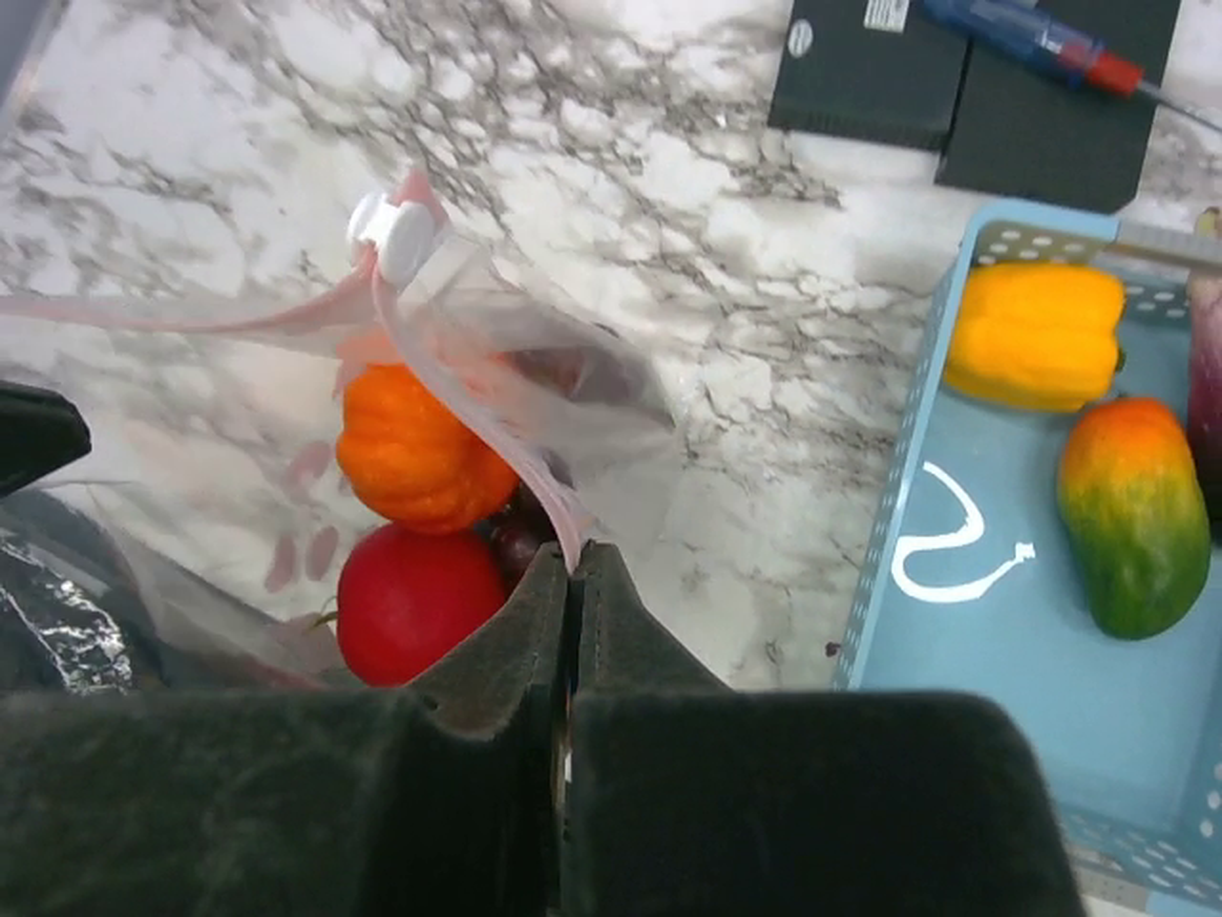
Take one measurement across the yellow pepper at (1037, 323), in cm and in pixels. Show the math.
Actual span ≈ 7.0 cm
Endpoints: (1028, 407), (1045, 264)
Span in pixels = √((1045 − 1028)² + (407 − 264)²) = 144 px
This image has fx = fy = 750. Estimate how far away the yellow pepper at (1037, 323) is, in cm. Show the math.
Distance from the camera = focal length × actual span ÷ span in pixels = 750 × 7.0 ÷ 144 = 36.5 cm
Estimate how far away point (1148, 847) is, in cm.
37.3
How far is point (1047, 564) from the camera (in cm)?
41.1
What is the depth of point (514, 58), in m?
0.47
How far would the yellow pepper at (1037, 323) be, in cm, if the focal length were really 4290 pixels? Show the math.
Distance from the camera = focal length × actual span ÷ span in pixels = 4290 × 7.0 ÷ 144 = 208.5 cm
